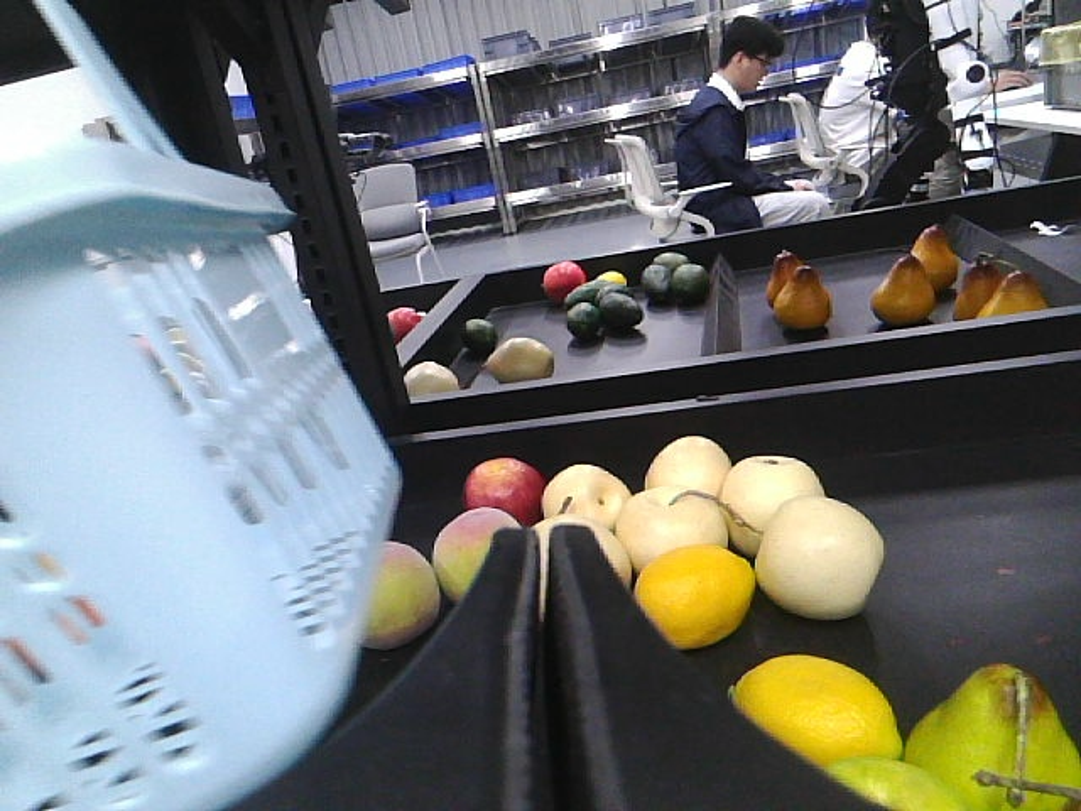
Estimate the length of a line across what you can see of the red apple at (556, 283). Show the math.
Actual size ≈ 7.9 cm
Opposite edges: (545, 294), (577, 265)
Size in pixels = √((577 − 545)² + (294 − 265)²) = 43 px
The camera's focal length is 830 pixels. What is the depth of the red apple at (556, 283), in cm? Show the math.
Distance = focal length × actual size ÷ size in pixels = 830 × 7.9 ÷ 43 = 152.5 cm
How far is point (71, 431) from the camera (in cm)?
20.4
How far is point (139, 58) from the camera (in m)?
0.803
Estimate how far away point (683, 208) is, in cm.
317.5
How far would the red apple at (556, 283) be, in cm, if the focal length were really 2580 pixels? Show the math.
Distance = focal length × actual size ÷ size in pixels = 2580 × 7.9 ÷ 43 = 474.0 cm
